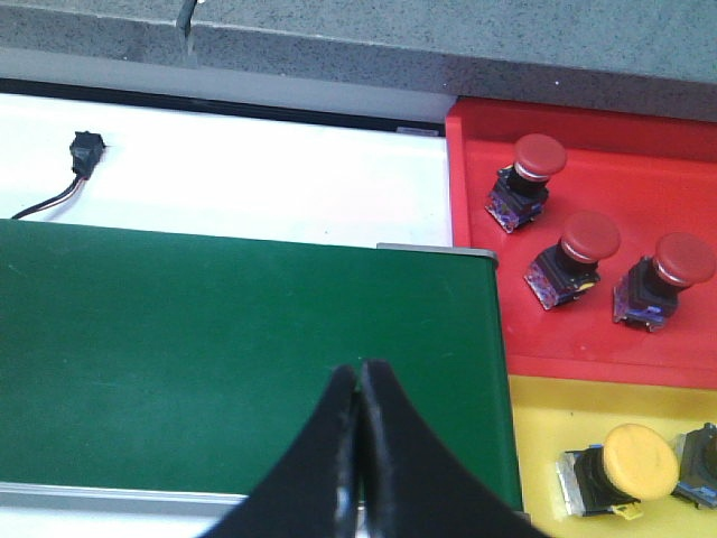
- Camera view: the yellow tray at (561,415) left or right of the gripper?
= right
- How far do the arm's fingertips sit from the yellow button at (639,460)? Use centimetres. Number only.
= 22.9
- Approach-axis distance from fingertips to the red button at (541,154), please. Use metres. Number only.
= 0.297
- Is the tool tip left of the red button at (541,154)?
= Yes
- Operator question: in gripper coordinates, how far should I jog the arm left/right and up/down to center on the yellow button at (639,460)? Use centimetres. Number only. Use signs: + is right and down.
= [14.0, 12.5]
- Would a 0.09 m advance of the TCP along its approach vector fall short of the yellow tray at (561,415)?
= Yes
